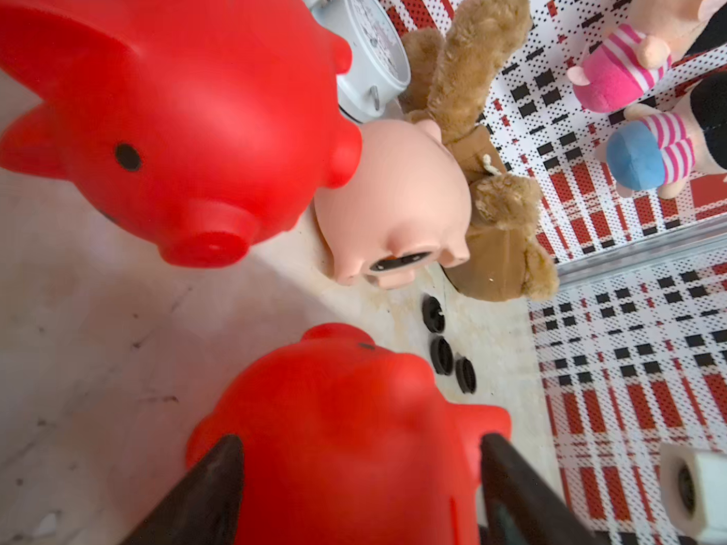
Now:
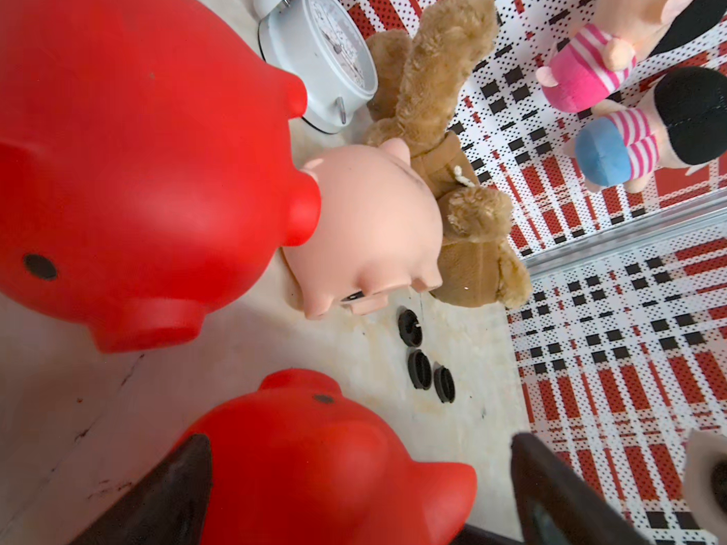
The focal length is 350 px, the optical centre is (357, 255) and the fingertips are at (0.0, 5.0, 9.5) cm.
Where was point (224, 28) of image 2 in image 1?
out of view
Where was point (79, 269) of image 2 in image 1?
[158, 163]
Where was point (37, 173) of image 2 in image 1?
[135, 70]
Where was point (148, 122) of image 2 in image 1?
[224, 42]
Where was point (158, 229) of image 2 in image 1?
[225, 133]
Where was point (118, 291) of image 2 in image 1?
[187, 189]
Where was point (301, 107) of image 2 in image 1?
[346, 66]
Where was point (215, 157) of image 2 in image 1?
[276, 84]
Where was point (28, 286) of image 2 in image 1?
[114, 179]
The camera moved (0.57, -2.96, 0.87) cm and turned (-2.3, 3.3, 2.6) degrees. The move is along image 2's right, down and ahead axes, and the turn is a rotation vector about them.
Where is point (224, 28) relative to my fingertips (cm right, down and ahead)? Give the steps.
Match in image 1: out of view, so can't triangulate
Estimated depth ≈ 12.4 cm
Right of the camera ≈ -4.7 cm
Down from the camera ≈ -7.6 cm
Offset = (right, down, depth) - fingertips = (-4.7, -7.6, 12.4) - (0.0, 5.0, 9.5) = (-4.7, -12.6, 2.9) cm
Between the fingers? no
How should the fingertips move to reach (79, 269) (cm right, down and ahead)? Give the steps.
Match in image 1: (158, 163)
Lens distortion: small
Without the rotation = (158, 163) rotated by (2.3, -3.3, -2.6) degrees = (123, 154)
Parallax in y = 154 - 269 = -115 px
Pixels from centre = 154 - 255 = -101 px
Depth = (focal length × move down - pixels from centre × move ahead) / parallax = (350 × (-2.96) - (-101) × 0.87) / (-115) = (-1036 - (-87.87)) / (-115) = -948.13 / (-115) = 8.2 cm
Right of the camera = (x - centre x) × depth / focal length = (79 - 357) × 8.2 / 350 = -6.5 cm
Down from the camera = (y - centre y) × depth / focal length = (269 - 255) × 8.2 / 350 = 0.3 cm
Offset = (right, down, depth) - fingertips = (-6.5, 0.3, 8.2) - (0.0, 5.0, 9.5) = (-6.5, -4.7, -1.3) cm
Between the fingers? no
